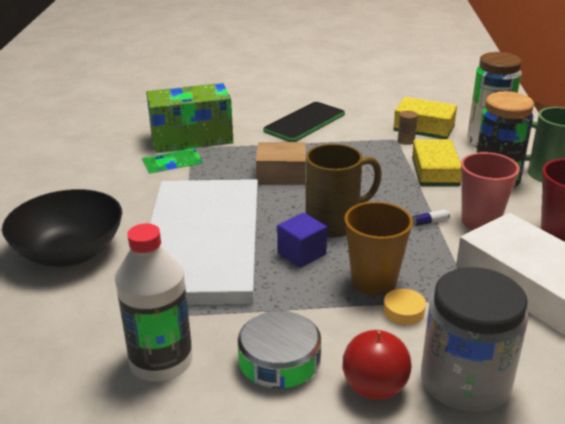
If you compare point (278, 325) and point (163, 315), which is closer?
point (163, 315)

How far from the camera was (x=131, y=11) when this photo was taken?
69.92 inches

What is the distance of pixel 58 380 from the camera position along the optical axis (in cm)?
71.3

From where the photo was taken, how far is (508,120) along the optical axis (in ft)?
3.142

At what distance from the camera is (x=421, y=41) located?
1.562m

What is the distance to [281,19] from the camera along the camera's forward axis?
1708mm

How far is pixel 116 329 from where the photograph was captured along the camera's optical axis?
0.776 meters

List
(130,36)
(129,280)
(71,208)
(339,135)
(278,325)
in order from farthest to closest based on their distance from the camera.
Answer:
(130,36), (339,135), (71,208), (278,325), (129,280)

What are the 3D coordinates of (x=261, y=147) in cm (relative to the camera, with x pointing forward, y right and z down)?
(105.3, -3.1, -9.6)

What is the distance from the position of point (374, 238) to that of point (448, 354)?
16.6 cm

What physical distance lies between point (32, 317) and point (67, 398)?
14.0cm

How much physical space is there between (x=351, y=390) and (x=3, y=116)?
864mm

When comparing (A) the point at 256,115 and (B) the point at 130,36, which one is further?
(B) the point at 130,36

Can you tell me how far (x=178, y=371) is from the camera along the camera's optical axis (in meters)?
0.714

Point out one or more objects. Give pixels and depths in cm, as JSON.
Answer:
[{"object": "box", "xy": [190, 117], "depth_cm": 111.0}, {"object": "cup", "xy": [485, 192], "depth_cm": 88.9}, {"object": "mug", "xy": [336, 184], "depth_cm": 87.8}, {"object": "cap", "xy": [404, 306], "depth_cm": 77.9}]

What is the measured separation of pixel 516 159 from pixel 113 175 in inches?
23.12

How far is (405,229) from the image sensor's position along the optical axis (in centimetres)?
80.7

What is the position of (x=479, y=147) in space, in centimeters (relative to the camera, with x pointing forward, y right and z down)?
(100.6, 28.0, -9.1)
